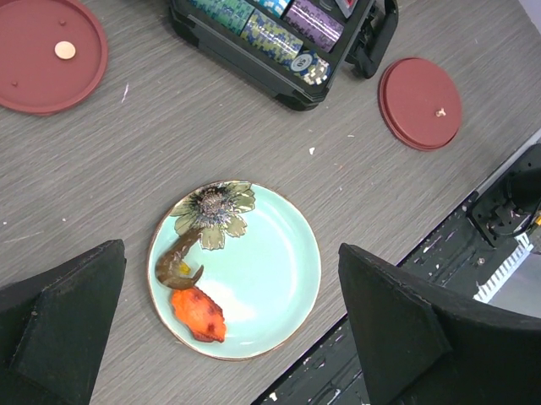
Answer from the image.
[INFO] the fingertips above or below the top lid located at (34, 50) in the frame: below
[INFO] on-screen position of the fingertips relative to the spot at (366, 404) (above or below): above
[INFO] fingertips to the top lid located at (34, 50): 15.0 inches
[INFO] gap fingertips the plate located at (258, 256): 11.2 inches
